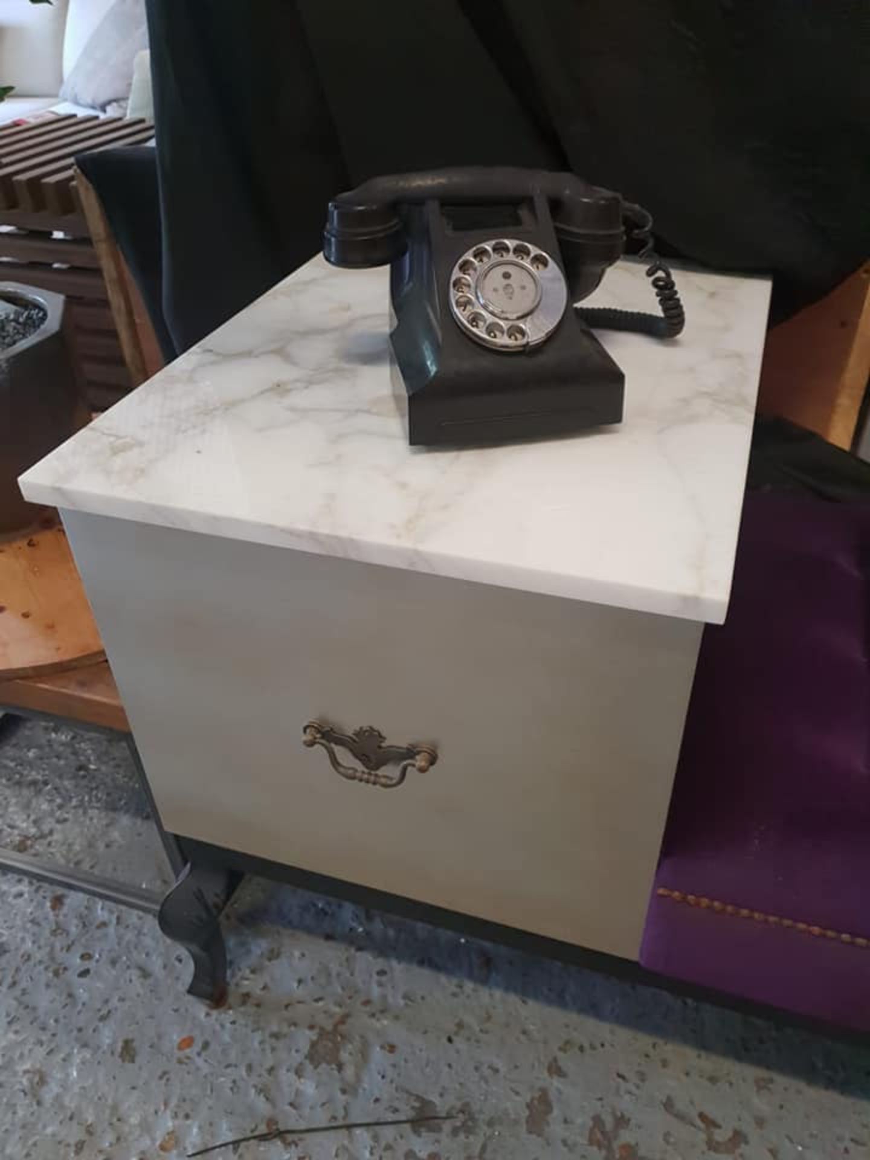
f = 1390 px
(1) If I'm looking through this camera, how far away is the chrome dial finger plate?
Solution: 87.8 cm
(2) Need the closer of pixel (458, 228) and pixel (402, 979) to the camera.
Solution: Pixel (458, 228)
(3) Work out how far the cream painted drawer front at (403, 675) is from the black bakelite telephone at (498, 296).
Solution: 24.7 cm
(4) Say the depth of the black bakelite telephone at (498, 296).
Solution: 87.7 cm
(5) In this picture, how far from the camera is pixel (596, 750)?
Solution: 85.5 cm
